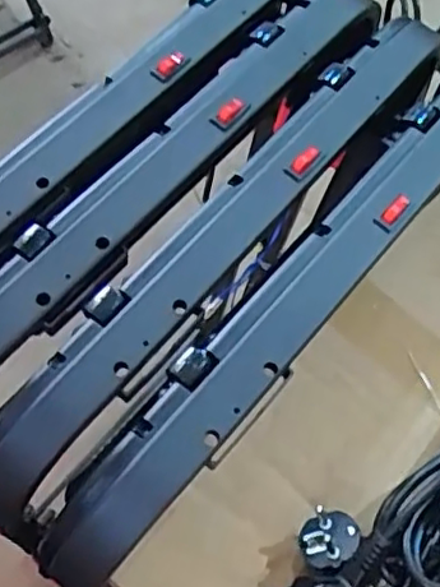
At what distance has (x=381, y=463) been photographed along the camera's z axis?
0.501 metres

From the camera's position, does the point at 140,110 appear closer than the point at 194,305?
No

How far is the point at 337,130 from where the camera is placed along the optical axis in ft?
1.666

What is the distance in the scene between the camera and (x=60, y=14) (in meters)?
2.752

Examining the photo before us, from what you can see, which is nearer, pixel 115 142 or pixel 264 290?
pixel 264 290

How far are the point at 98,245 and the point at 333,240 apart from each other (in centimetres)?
14.7

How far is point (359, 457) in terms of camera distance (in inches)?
19.90

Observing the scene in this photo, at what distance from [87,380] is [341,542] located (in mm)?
175

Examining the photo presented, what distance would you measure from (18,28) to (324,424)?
206.7cm

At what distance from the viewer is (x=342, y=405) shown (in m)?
0.524

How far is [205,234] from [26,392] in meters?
0.143

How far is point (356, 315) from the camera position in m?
0.555

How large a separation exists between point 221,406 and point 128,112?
24.3 centimetres

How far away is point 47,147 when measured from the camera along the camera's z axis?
0.524 metres

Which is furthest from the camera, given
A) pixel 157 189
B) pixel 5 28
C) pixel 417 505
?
pixel 5 28

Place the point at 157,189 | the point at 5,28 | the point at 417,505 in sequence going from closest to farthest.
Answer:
the point at 417,505 → the point at 157,189 → the point at 5,28

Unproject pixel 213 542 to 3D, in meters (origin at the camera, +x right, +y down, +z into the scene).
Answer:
(-0.004, 0.155, 0.477)

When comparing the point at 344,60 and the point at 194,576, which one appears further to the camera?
the point at 344,60

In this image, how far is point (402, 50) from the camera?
0.538 metres

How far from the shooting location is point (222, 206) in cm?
48.8

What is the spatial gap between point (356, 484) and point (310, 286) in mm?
141

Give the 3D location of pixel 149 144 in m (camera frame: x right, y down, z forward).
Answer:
(-0.048, -0.102, 0.517)

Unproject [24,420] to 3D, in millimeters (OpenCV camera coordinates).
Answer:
(-113, 73, 448)
